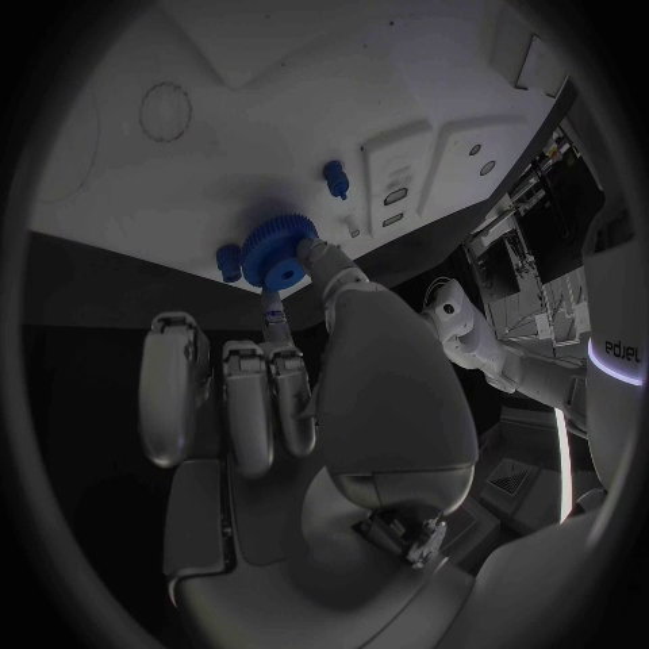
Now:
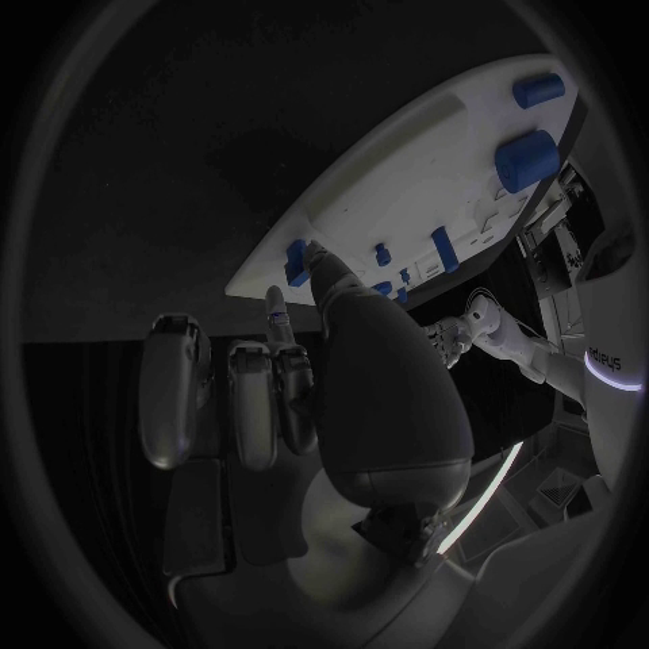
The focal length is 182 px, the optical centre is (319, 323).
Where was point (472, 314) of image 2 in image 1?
[442, 307]
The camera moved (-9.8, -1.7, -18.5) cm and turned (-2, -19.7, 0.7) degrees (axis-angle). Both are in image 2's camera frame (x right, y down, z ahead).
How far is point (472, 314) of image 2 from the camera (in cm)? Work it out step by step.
In image 1: (442, 307)
Lens distortion: too large to triangulate
Depth: about 39.2 cm
